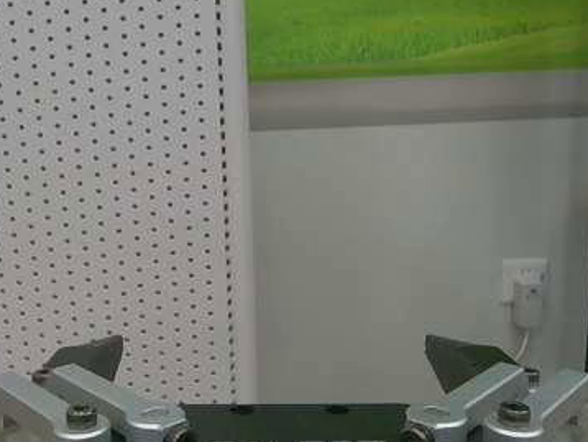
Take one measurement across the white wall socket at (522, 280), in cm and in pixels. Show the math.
Actual size ≈ 8.0 cm
Edges: (501, 280), (546, 280)
Size in pixels = 546 − 501 = 45 px
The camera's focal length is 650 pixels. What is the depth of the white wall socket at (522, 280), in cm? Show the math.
Depth = focal length × actual size ÷ size in pixels = 650 × 8.0 ÷ 45 = 115.6 cm
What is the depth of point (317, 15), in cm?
110.8
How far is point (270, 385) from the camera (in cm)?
123.6
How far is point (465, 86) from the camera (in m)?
1.14
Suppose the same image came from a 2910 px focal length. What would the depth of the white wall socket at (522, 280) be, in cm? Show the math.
Depth = focal length × actual size ÷ size in pixels = 2910 × 8.0 ÷ 45 = 517.3 cm
